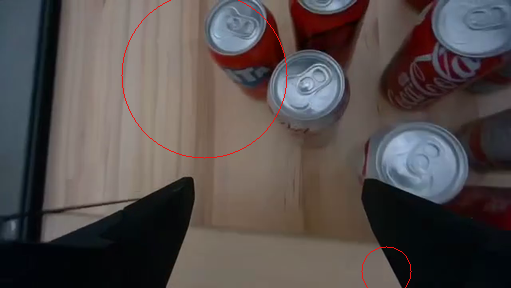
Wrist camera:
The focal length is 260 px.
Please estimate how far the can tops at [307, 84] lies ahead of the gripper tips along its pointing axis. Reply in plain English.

Roughly 4.0 inches.

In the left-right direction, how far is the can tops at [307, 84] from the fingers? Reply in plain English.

About 1.1 inches right, I think.

